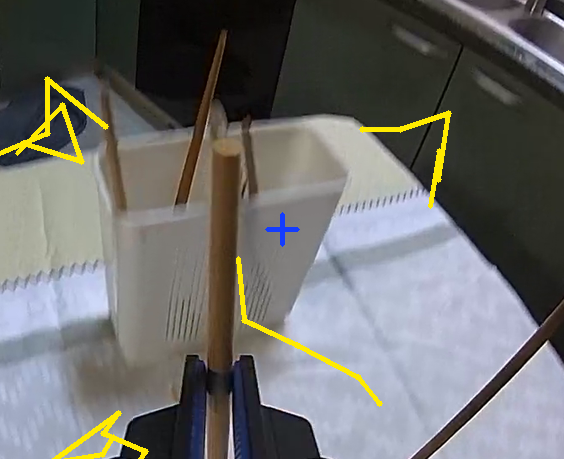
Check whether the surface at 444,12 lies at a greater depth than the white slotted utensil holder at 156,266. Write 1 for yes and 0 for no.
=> 1
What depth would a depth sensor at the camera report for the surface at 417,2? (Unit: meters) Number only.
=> 0.881
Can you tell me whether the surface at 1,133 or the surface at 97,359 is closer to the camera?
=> surface at 97,359
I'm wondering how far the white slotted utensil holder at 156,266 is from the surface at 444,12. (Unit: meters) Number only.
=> 0.804
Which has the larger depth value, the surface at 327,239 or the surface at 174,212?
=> surface at 327,239
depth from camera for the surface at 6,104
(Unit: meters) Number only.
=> 1.654
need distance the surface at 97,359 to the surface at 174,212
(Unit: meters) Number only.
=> 0.161
